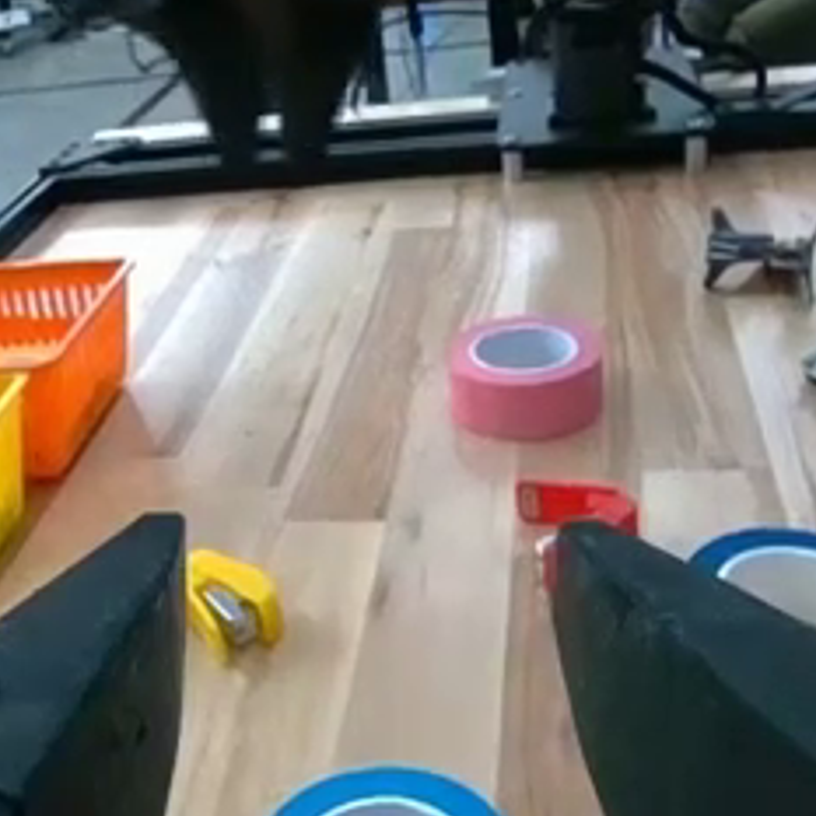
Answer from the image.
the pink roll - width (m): 0.056
